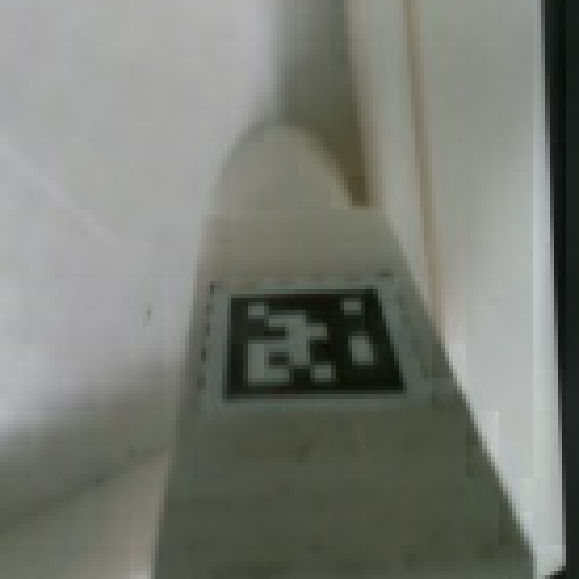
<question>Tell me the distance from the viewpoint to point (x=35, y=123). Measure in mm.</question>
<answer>~131 mm</answer>
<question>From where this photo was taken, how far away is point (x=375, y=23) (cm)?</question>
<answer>~10.8 cm</answer>
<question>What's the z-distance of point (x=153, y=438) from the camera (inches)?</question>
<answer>~5.9 in</answer>
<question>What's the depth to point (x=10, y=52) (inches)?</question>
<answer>~5.0 in</answer>
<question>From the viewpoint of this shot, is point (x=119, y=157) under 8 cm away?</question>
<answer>no</answer>
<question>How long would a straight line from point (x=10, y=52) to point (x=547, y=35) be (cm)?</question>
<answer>~10.8 cm</answer>
